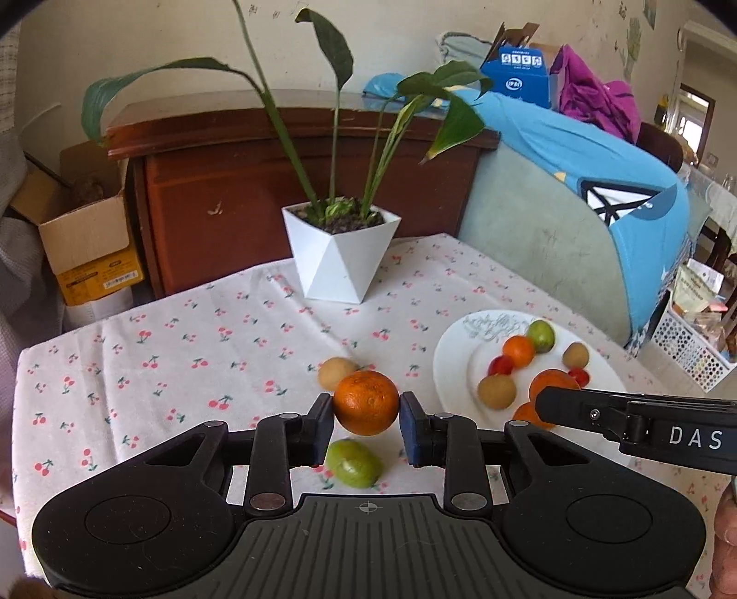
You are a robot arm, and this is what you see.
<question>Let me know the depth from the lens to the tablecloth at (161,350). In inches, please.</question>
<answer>10.1 in.</answer>
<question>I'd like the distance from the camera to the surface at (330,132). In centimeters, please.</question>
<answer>The camera is 30.0 cm from the surface at (330,132).</answer>
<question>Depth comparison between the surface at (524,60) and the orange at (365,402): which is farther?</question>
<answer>The surface at (524,60), it's more distant.</answer>
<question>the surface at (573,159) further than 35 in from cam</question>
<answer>No</answer>
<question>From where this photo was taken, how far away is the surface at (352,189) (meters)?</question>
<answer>Looks like 0.384 m.</answer>
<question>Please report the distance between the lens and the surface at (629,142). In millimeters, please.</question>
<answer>475 mm, roughly.</answer>
